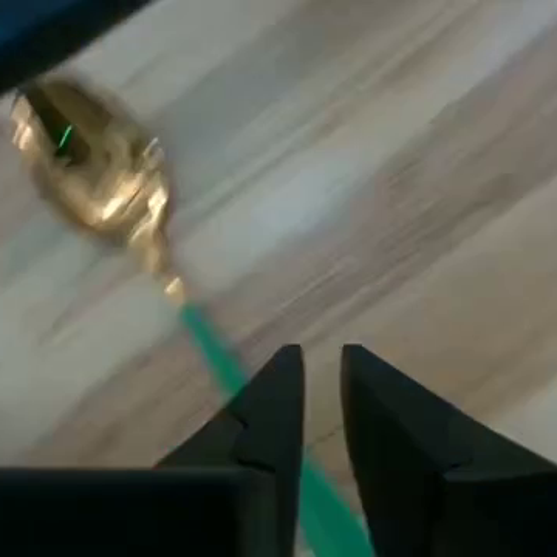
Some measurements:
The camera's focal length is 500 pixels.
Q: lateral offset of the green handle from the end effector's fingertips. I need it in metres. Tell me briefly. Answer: 0.005 m to the right, more or less.
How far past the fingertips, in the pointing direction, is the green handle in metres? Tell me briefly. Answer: 0.011 m from the fingertips.
